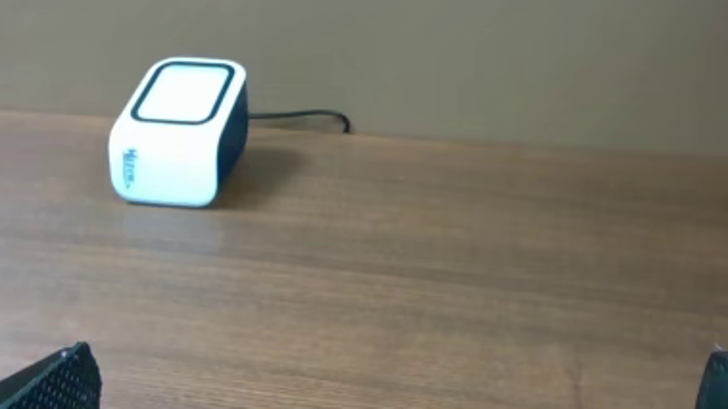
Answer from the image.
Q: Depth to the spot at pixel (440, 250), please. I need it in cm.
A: 45.9
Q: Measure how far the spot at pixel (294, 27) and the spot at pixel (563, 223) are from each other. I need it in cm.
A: 31.2
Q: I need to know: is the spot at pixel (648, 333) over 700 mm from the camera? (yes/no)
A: no
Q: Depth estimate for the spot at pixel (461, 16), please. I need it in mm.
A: 567
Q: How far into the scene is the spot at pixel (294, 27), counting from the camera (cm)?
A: 59.8
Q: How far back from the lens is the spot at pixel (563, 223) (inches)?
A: 19.3
